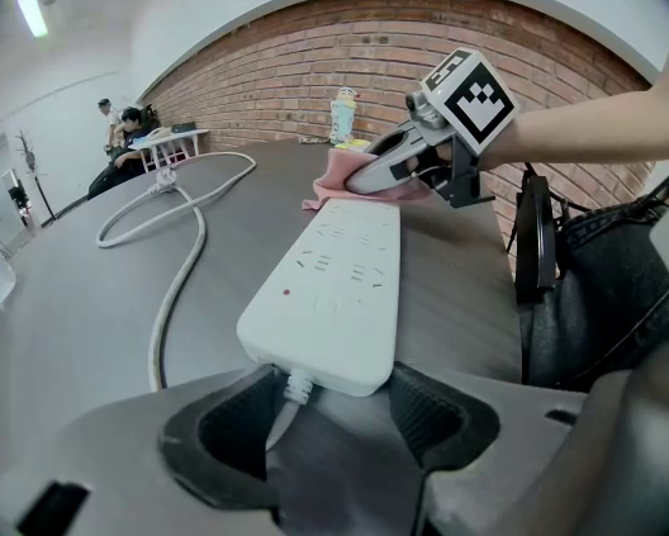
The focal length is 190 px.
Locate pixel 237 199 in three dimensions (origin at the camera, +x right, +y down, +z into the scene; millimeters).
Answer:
(-146, -104, 263)

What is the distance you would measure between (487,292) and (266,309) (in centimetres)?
21.0

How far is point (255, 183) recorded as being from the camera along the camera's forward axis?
1.040 feet

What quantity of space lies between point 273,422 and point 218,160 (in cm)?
58.9

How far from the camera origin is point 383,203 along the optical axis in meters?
0.23

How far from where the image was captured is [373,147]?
215mm

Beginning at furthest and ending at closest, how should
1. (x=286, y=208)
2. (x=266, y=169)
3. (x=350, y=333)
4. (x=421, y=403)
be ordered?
(x=266, y=169) > (x=286, y=208) > (x=350, y=333) > (x=421, y=403)

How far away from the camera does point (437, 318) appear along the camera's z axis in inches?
5.62

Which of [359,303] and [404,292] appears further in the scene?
[404,292]

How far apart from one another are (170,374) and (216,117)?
6.273ft

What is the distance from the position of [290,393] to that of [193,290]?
0.12 meters

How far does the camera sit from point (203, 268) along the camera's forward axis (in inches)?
6.19

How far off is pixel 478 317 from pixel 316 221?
0.569ft

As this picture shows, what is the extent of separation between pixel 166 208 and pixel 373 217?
1.000ft

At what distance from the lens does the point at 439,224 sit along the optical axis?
0.27 m

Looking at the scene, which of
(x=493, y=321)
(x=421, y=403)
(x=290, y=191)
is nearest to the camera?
(x=421, y=403)

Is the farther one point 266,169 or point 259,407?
point 266,169

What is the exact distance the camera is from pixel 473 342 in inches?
5.01

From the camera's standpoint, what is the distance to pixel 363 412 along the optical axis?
9.1 centimetres

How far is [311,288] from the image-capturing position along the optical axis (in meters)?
0.12

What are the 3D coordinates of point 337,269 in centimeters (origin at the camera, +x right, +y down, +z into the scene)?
(0.2, 0.1, 13.1)

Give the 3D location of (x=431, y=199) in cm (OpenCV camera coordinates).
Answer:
(19.2, -13.6, 34.6)

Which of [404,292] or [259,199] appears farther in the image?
[259,199]
